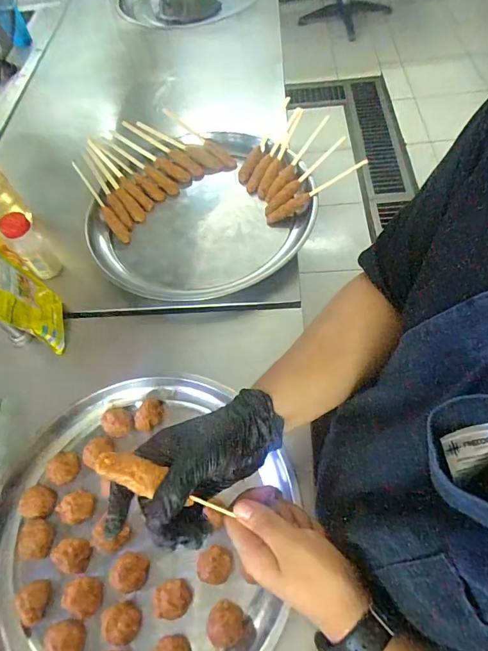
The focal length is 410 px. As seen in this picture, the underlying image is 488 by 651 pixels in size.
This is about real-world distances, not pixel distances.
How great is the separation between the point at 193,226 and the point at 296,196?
204 mm

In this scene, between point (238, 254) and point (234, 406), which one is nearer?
point (234, 406)

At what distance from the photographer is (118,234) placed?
2.606 feet

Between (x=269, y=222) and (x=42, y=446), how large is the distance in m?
0.528

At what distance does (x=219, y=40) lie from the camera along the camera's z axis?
1.196 m

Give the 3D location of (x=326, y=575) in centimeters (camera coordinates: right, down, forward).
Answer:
(6.2, 18.8, 31.3)

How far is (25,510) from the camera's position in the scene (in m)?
0.552

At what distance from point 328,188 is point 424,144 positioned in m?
1.766

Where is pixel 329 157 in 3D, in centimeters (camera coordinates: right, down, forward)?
(16.7, -32.5, 79.0)

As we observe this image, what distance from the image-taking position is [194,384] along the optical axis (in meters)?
0.603

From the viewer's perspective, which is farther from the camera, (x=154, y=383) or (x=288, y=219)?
(x=288, y=219)

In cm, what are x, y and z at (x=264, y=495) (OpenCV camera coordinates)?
(1.8, 14.9, 36.7)

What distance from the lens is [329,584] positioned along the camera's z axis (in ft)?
1.017

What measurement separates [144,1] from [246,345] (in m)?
1.475

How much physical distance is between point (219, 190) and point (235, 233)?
0.460 feet

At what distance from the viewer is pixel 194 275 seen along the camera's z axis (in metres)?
0.738

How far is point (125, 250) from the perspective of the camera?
2.542 feet

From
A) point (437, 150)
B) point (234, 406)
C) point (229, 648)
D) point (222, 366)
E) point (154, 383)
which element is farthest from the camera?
point (437, 150)

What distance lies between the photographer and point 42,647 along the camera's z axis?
0.481 metres

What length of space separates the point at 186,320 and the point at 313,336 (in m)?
0.339

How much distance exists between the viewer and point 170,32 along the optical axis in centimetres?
134.3

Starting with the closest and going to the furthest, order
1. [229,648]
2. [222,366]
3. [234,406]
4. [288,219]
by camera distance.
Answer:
[234,406], [229,648], [222,366], [288,219]

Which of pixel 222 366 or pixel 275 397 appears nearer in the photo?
pixel 275 397
